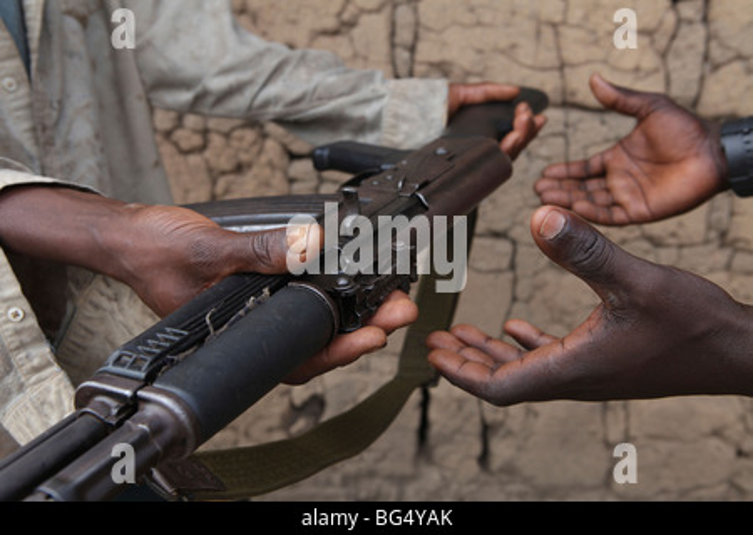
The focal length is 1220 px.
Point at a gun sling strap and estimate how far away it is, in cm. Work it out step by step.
Location: (330, 433)
Endpoints: (199, 500), (474, 233)
Apparent size = √((474 - 199)² + (500 - 233)²) = 383 px
Actual size ≈ 36.0 cm
Distance from the camera = focal length × actual size / apparent size = 1220 × 36.0 / 383 = 114.7 cm
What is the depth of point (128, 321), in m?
1.077
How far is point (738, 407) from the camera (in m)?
1.628
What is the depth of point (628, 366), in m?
0.971
